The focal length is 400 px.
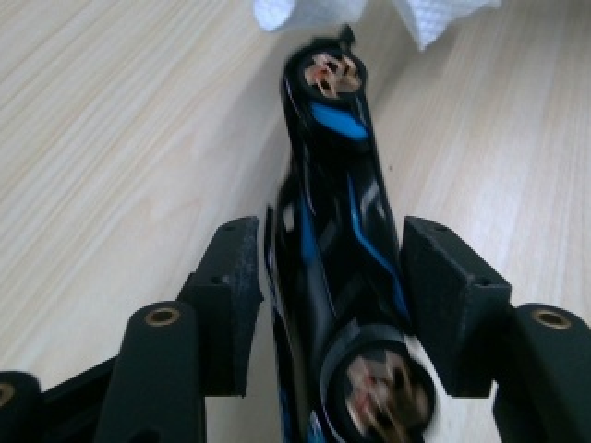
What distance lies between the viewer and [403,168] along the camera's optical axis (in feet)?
0.601

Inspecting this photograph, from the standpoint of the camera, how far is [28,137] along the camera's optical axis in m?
0.197

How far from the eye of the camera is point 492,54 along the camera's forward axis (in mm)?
212

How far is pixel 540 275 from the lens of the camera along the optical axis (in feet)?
0.525

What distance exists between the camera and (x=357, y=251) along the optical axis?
0.083 meters

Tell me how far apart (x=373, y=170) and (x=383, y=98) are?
4.82 inches

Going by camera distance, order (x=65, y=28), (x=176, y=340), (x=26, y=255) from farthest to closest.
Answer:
1. (x=65, y=28)
2. (x=26, y=255)
3. (x=176, y=340)

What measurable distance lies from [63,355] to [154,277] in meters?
0.043

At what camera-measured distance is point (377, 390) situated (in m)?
0.070

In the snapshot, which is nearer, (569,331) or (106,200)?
(569,331)

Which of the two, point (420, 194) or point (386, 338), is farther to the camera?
point (420, 194)

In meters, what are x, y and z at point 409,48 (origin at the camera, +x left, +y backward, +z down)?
(-0.061, -0.215, -0.093)

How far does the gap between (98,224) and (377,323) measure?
0.473 feet

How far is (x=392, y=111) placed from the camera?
0.197 meters

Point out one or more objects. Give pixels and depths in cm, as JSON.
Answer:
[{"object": "black-and-blue toy car", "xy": [338, 229], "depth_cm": 8.6}]

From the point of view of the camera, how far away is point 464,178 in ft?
0.592

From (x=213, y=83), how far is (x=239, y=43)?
3.2cm

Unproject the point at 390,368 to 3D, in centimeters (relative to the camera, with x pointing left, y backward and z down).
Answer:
(-1.7, -7.0, 2.6)
